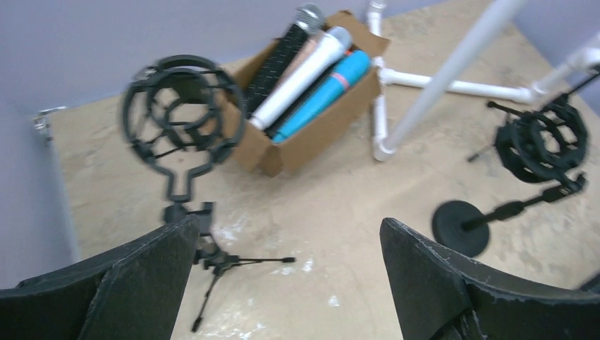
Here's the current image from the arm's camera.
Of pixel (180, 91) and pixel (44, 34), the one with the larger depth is pixel (44, 34).
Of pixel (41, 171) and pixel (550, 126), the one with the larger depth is pixel (41, 171).
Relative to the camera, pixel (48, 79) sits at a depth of 0.527 m.
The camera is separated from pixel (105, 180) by 0.531 m.
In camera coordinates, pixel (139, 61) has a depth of 0.575 m.
